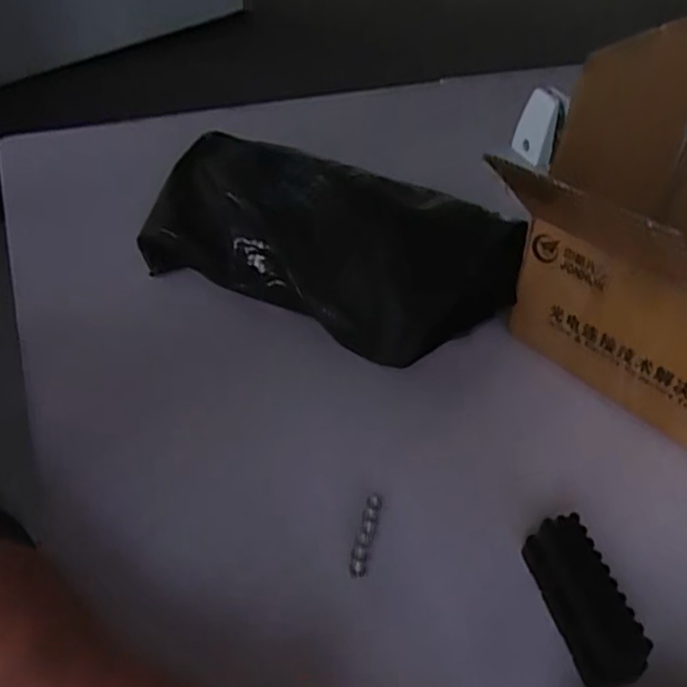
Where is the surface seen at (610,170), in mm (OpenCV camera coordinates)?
(173, -112, 441)

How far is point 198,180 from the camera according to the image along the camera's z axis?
1.554 feet

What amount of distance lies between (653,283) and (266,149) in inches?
10.80

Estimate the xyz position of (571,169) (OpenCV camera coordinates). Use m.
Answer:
(0.138, -0.106, 0.412)

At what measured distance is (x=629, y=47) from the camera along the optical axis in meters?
0.360

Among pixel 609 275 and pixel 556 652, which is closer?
pixel 556 652

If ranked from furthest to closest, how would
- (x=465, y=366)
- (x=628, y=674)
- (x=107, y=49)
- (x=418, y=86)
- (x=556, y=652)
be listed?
(x=107, y=49) → (x=418, y=86) → (x=465, y=366) → (x=556, y=652) → (x=628, y=674)

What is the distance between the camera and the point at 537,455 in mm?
392

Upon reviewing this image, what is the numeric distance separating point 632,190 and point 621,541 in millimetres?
243

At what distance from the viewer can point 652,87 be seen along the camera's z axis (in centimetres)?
40.2

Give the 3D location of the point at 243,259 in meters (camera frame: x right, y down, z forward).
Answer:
(-0.066, -0.056, 0.452)

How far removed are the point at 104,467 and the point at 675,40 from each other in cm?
40.4

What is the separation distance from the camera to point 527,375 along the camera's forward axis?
1.381 ft

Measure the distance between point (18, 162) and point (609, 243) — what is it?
54.6cm

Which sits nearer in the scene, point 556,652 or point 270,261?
point 556,652

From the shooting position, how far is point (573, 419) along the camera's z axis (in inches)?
15.88

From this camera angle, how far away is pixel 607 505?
378mm

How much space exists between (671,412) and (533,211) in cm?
13.6

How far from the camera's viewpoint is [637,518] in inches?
14.67

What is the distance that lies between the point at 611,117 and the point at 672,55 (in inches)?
1.93

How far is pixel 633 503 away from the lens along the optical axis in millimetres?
376

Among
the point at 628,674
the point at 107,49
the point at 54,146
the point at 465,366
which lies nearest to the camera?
the point at 628,674

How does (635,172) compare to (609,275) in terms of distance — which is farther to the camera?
(635,172)
